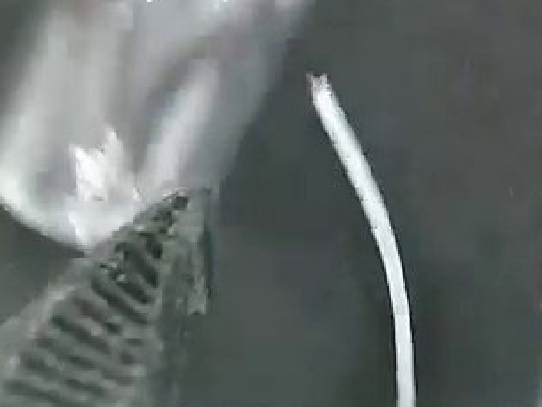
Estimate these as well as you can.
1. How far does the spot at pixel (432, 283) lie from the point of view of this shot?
0.172 m.
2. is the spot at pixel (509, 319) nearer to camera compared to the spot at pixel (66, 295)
No.
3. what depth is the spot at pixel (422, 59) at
0.160 m.
